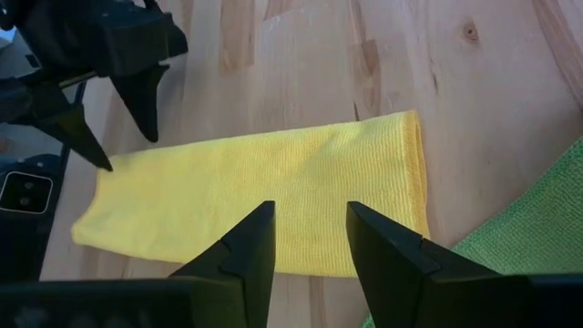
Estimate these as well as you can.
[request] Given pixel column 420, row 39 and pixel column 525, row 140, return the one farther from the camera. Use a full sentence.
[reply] Of pixel column 420, row 39 and pixel column 525, row 140, the one sitting further away is pixel column 420, row 39.
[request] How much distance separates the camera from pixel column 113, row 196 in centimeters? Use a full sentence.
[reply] The camera depth at pixel column 113, row 196 is 27.5 centimeters.
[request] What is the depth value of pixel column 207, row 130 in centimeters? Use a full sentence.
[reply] From the viewpoint of this photo, pixel column 207, row 130 is 28.2 centimeters away.
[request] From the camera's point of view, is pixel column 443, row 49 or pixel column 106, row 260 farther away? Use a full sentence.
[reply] Comparing pixel column 106, row 260 with pixel column 443, row 49, the object at greater depth is pixel column 106, row 260.
